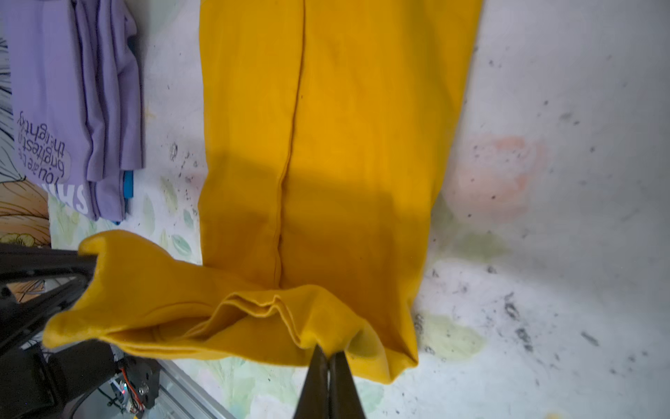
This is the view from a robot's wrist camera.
Query: closest to cam between the spot at <364, 229> and the blue t-shirt at pixel <127, 185>?
[A] the blue t-shirt at pixel <127, 185> [B] the spot at <364, 229>
Result: B
Query: Is the spot at <399, 403> nearer to the camera than the spot at <528, 349>, or the other way round?
[A] the spot at <399, 403> [B] the spot at <528, 349>
Result: B
Query: How much distance separates the camera from the spot at <232, 396>?
[A] 144 millimetres [B] 82 millimetres [C] 252 millimetres [D] 440 millimetres
Result: C
